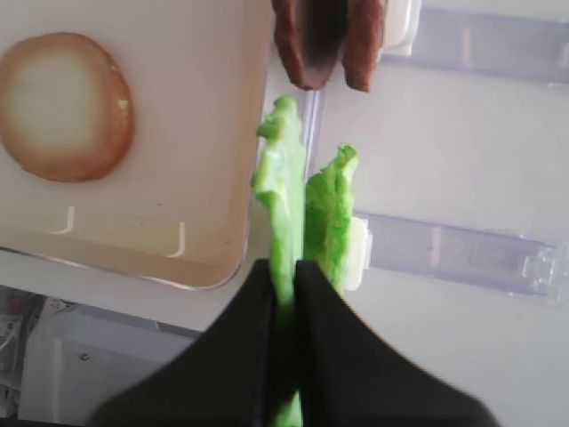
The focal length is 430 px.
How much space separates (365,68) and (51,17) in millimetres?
226

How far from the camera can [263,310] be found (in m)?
0.090

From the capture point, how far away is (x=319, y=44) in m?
0.216

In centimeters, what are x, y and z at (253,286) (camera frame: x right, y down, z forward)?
(-0.8, 2.0, 10.1)

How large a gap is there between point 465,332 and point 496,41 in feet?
0.582

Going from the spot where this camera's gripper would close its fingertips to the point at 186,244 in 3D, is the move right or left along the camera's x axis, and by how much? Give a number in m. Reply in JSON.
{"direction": "left", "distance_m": 0.068}

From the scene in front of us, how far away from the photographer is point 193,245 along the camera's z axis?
296mm

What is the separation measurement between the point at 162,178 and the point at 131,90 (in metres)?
0.061

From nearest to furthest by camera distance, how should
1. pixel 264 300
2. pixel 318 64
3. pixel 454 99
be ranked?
pixel 264 300 → pixel 318 64 → pixel 454 99

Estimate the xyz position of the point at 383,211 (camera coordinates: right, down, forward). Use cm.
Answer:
(6.1, 0.7, 27.6)

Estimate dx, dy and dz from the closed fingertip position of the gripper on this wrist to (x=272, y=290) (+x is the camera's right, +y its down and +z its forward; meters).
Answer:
(-0.003, -0.004, -0.021)

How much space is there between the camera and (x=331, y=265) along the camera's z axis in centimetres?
18.0

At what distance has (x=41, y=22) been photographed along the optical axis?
11.58 inches

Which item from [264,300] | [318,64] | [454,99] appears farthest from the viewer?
[454,99]

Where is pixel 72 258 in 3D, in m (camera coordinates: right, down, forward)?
(-0.144, 0.039, 0.293)

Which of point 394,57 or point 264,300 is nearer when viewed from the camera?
point 264,300

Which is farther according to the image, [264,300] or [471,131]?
[471,131]

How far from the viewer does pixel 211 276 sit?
11.17 inches

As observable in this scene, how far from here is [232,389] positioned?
6.1 cm

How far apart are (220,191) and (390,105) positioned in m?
0.123

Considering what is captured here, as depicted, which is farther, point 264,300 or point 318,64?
point 318,64

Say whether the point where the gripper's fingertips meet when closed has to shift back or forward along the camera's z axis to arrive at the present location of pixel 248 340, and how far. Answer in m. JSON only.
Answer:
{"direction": "back", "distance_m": 0.044}

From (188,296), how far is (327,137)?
0.477 feet

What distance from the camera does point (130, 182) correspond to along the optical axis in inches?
11.68

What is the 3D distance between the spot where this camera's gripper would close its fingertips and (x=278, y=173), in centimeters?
3.5

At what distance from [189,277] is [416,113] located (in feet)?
0.581

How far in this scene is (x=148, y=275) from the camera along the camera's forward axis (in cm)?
28.2
